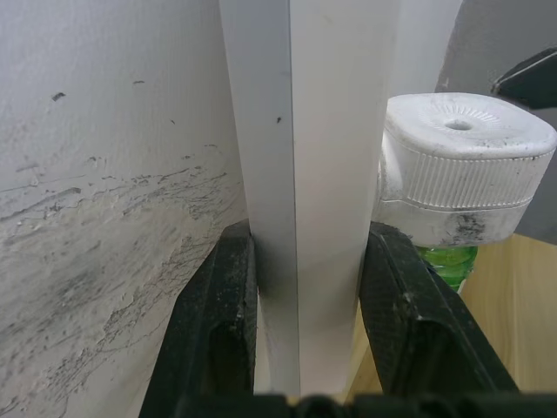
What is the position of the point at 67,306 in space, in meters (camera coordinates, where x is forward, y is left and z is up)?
(0.097, 0.061, -0.029)

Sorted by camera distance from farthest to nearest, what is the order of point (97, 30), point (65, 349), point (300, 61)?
point (65, 349)
point (97, 30)
point (300, 61)

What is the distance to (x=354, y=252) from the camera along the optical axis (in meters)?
0.079

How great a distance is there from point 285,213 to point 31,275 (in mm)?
67

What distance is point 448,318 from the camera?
0.061 meters

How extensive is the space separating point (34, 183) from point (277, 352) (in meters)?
0.079

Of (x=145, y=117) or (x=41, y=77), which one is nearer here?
(x=41, y=77)

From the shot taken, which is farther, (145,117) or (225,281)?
(145,117)

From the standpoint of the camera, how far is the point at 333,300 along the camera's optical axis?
87mm

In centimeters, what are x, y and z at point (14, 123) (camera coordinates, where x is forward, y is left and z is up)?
(7.2, 5.6, 1.8)

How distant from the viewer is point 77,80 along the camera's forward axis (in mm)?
80

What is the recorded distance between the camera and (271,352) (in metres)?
0.105

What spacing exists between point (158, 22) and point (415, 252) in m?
0.088

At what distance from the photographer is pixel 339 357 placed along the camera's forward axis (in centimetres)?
10.2

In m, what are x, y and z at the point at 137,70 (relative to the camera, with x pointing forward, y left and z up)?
(0.092, 0.038, 0.037)

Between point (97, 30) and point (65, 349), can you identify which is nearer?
point (97, 30)

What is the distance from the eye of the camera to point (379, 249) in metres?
0.078

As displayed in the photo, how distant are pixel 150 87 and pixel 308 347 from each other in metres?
0.086

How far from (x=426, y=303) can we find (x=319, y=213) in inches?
1.04

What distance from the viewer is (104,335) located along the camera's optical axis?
0.369 feet

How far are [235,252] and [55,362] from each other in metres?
0.069

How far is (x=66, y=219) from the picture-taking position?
8.8cm

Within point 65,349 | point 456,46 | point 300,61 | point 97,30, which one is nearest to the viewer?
point 300,61
